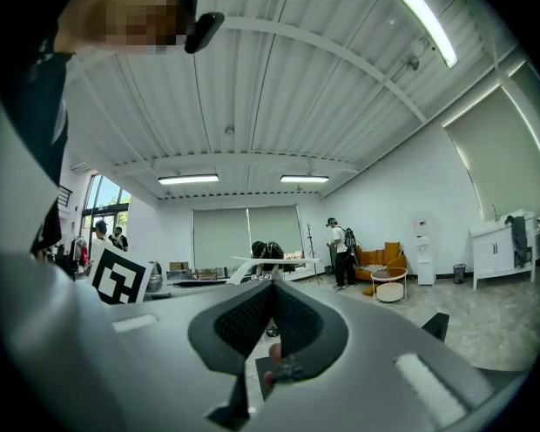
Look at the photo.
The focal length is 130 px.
Query: how far away is the point at [393, 211] from the camera in this shot
Reply in plain English.
Result: Roughly 2.08 m.
Query: What's the as-the-crow-flies distance from the point at [300, 113] to the point at [393, 211]? Reply in plain English.
Result: Close to 2.56 m.
Query: Please give distance of the point at [331, 280] from the point at [225, 171]. Reply in plain English.
Result: It's about 3.68 m.
Query: Work out how far the point at [350, 182] is from the camera's viewpoint. Reply in plain English.
Result: It's about 3.20 m away.
Query: Camera-to-point at [312, 180] range? Reply in plain English.
Result: I'd say 2.65 m.
Query: Find the distance between the point at [312, 180] and the point at [200, 257]. Reply in plain English.
Result: Best guess: 3.58 m.
